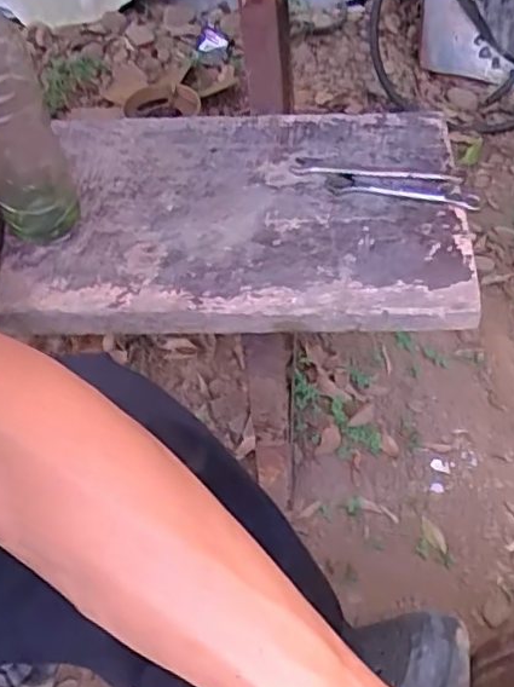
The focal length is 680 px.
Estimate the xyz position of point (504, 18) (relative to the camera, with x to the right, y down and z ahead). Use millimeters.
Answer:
(546, -714, 1459)

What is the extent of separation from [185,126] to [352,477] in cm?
49.9

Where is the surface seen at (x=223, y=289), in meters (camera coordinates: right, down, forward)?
(-0.027, -0.044, 0.566)

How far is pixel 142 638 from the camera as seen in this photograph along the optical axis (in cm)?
29.1

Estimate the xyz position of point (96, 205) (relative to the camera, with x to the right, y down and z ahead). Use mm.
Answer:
(-148, -129, 646)

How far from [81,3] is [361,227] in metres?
1.309

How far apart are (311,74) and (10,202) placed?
109.1cm

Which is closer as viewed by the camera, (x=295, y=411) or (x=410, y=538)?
(x=410, y=538)

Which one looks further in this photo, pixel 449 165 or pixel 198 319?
pixel 449 165

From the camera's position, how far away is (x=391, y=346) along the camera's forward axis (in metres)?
1.040

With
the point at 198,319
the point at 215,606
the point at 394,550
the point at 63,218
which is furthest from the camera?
the point at 394,550

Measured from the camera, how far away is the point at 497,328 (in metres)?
1.056

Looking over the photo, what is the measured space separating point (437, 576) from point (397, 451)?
0.179m

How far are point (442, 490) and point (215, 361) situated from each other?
0.391 meters

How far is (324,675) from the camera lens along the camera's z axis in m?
0.289

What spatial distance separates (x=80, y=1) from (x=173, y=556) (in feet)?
5.335

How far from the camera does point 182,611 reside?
0.283 meters

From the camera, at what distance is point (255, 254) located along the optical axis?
0.588 metres

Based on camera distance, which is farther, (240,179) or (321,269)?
(240,179)

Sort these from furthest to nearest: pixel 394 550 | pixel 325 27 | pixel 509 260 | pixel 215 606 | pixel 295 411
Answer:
pixel 325 27 > pixel 509 260 > pixel 295 411 > pixel 394 550 > pixel 215 606

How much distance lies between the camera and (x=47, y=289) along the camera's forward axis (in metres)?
0.580

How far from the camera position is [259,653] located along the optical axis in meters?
0.285

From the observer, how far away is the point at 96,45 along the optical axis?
1557 millimetres
